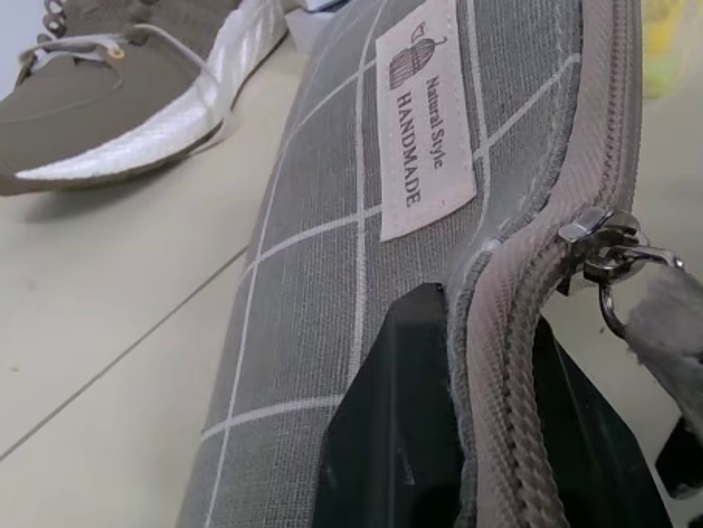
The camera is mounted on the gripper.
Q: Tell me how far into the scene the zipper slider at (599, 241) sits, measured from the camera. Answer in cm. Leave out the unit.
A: 7.0
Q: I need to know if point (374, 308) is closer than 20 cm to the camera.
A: yep
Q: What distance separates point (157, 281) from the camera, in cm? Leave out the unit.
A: 24.5
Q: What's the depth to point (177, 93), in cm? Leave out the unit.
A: 32.7
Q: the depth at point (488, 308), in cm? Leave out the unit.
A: 6.7
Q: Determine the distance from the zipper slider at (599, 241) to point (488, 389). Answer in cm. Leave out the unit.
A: 2.3
